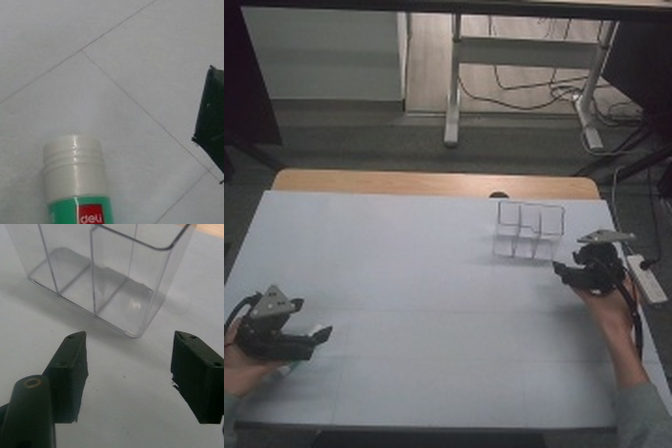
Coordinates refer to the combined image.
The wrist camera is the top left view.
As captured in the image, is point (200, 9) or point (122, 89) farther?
point (200, 9)

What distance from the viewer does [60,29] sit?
18.1 centimetres

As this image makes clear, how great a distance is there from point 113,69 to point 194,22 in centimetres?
6.3

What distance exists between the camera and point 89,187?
0.375ft

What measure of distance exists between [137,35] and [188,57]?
3.2 cm

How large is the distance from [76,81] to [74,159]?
0.189 feet

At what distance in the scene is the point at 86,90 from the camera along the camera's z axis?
0.535 ft

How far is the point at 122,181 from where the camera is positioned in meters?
0.143

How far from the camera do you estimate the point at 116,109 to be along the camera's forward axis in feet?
0.527

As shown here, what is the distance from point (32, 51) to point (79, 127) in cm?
5.3

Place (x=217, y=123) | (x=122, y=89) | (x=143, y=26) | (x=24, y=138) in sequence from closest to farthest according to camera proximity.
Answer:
(x=217, y=123) → (x=24, y=138) → (x=122, y=89) → (x=143, y=26)

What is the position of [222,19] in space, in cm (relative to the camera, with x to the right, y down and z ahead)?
(6.6, -5.7, 20.2)

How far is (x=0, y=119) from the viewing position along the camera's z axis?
14.8cm

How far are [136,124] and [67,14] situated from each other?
81 millimetres

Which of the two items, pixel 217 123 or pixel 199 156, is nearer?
pixel 217 123

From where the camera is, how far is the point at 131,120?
6.25 inches

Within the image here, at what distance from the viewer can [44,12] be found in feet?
0.608

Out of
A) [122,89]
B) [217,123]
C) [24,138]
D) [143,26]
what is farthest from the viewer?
[143,26]

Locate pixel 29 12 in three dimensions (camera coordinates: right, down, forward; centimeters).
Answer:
(-5.0, -6.1, 18.4)

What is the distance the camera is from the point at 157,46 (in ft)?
0.606

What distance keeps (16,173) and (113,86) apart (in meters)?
0.068

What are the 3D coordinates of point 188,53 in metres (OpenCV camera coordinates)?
(0.043, -0.033, 0.185)

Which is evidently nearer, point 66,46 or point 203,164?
point 203,164
